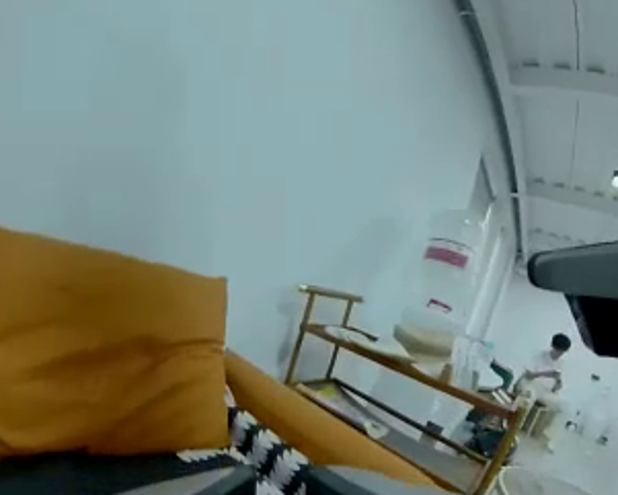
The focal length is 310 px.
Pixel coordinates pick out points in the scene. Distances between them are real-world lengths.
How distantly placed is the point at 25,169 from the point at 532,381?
14.819 ft

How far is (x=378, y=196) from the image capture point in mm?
1367

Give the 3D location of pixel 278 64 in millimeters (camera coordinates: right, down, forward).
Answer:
(-82, -538, 866)

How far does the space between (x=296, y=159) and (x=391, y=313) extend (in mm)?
1077

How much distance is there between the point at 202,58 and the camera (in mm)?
697

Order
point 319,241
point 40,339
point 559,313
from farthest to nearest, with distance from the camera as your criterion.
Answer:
1. point 559,313
2. point 319,241
3. point 40,339

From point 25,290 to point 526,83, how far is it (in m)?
3.058

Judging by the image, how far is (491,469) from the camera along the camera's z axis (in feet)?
1.730

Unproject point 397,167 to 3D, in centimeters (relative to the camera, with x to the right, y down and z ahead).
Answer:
(41.3, -38.3, 145.4)

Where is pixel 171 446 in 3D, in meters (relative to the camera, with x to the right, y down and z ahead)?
(-0.242, 0.345, 0.438)

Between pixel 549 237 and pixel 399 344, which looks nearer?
pixel 399 344

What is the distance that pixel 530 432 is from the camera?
287.9cm

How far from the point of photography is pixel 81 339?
1.284ft

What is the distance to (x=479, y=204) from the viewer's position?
11.178 feet

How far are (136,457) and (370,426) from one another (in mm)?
670

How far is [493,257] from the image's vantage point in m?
4.422

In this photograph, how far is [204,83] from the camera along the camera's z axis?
2.340 ft

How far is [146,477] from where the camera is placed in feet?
1.158

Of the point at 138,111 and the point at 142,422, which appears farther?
the point at 138,111

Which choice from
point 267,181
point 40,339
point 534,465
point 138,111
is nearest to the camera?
point 40,339

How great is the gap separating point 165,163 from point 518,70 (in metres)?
2.775

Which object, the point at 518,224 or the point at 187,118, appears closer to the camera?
the point at 187,118

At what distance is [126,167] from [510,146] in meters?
3.770
